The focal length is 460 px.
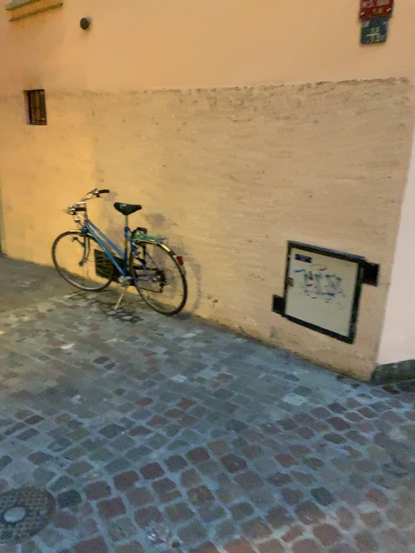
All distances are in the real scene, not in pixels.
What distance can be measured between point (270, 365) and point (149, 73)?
2.46 metres

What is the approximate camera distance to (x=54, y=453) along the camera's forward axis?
6.75 feet

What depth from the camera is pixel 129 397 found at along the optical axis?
2.56 m

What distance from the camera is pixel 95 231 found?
4336 mm

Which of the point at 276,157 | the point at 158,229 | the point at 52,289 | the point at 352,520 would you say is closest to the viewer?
the point at 352,520

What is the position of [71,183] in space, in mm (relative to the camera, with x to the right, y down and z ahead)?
(-1434, -920, 4887)

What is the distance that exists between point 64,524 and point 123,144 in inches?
127

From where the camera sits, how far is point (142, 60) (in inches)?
146

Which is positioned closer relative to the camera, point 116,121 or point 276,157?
point 276,157

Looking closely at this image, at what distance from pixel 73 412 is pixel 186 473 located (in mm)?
764

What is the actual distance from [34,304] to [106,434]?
2.42 m

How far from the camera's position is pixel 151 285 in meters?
4.22

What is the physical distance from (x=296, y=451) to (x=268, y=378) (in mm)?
706

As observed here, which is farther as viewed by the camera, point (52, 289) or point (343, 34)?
point (52, 289)

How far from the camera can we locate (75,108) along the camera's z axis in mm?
4574

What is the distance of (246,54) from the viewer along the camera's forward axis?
2.95 meters

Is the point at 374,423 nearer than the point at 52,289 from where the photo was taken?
Yes

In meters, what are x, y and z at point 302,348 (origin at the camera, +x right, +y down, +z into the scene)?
(0.64, 0.51, 3.05)

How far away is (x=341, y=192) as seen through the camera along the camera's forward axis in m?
2.64

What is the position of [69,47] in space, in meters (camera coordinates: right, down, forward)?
(-1.34, -2.17, 4.49)

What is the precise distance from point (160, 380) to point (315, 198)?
1.44m

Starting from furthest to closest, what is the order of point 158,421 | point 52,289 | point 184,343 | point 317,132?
point 52,289 → point 184,343 → point 317,132 → point 158,421

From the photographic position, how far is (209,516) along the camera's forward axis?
1.73 metres
